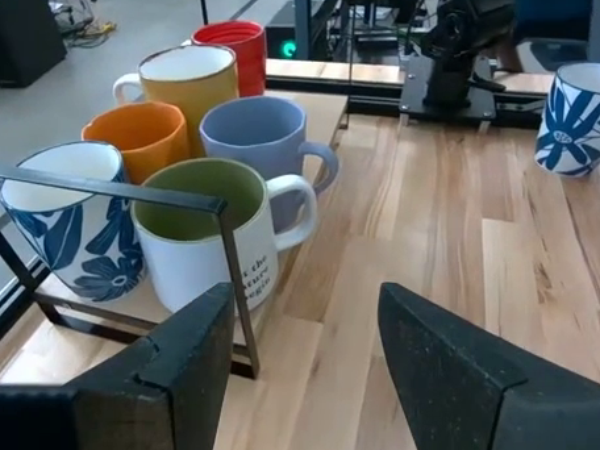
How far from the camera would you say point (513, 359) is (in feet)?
0.226

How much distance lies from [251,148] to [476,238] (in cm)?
25.6

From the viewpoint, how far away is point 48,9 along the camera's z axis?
10.205 feet

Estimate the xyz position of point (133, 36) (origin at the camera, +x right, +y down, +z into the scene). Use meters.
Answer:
(-1.437, -1.629, 3.590)

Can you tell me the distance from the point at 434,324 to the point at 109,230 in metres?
0.261

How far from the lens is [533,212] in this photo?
1.545ft

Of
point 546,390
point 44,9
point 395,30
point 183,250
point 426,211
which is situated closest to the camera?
point 546,390

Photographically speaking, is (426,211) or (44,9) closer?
(426,211)

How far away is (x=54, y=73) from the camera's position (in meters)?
3.090

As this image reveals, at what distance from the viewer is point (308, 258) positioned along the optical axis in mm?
428

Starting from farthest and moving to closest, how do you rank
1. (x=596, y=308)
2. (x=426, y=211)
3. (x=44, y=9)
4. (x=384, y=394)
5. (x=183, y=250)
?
(x=44, y=9) → (x=426, y=211) → (x=596, y=308) → (x=384, y=394) → (x=183, y=250)

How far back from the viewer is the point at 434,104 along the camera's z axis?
0.610 m

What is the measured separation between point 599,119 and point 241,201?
15.39 inches

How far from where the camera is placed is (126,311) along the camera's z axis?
12.83 inches

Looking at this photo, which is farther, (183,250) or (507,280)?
(507,280)

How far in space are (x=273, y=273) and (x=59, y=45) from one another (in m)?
3.795

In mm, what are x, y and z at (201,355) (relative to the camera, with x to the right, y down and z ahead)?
(-17, 22, 71)

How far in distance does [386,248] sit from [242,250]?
204 mm

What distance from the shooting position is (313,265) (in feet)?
1.383

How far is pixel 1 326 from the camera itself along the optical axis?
36.2cm

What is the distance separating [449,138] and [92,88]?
114.30 inches

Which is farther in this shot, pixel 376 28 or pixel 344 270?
pixel 376 28

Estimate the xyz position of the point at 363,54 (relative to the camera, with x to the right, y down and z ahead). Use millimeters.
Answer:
(385, -1038, 2629)
